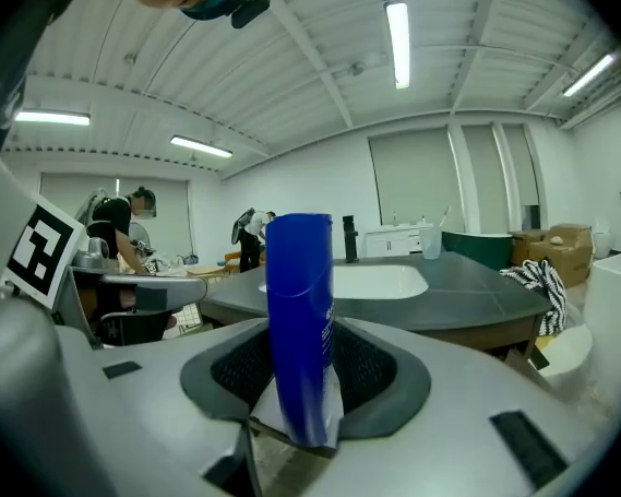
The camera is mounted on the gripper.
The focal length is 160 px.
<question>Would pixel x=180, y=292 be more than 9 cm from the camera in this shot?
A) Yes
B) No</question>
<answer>A</answer>
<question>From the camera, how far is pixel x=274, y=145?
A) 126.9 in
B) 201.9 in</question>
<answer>A</answer>
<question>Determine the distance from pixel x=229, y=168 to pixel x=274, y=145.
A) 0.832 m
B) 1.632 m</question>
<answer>B</answer>
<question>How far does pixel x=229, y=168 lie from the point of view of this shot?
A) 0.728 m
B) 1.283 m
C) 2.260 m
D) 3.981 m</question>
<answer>D</answer>
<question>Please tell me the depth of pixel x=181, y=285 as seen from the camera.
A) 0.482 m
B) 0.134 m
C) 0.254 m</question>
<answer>B</answer>
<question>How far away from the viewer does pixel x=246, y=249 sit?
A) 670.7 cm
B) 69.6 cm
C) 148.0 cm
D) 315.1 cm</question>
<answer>D</answer>
